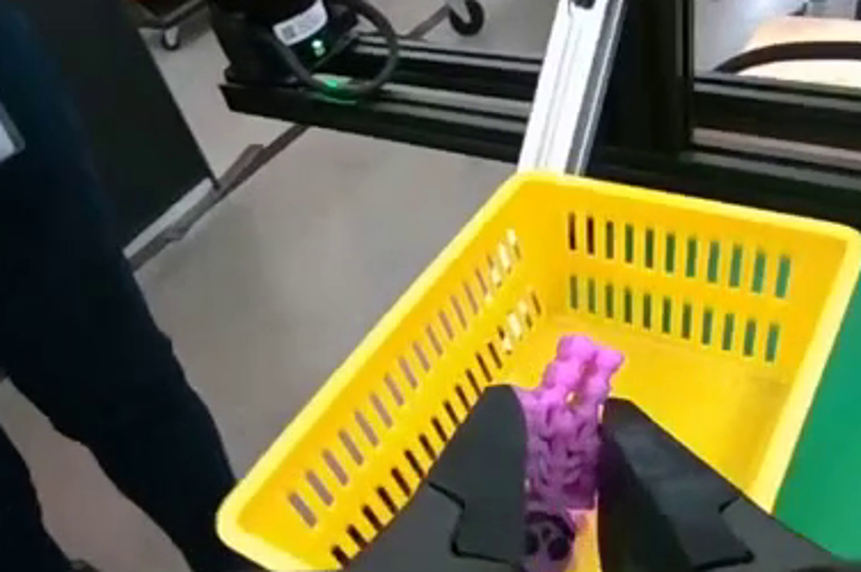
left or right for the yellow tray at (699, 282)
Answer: right
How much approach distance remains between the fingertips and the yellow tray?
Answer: around 0.119m
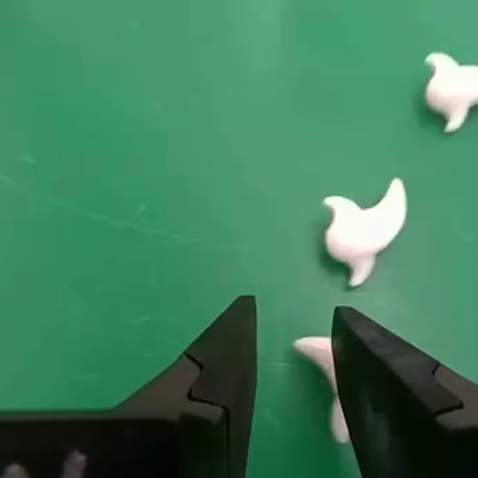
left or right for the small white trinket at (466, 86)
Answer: right
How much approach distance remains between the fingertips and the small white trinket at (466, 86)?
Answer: around 0.066m
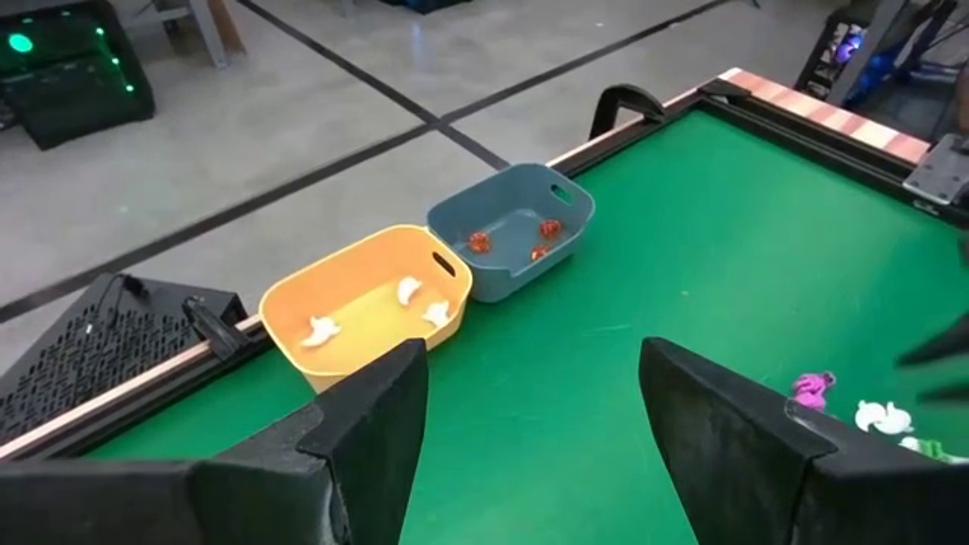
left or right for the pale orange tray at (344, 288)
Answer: left
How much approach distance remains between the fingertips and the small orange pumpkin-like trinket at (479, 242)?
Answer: around 0.386m
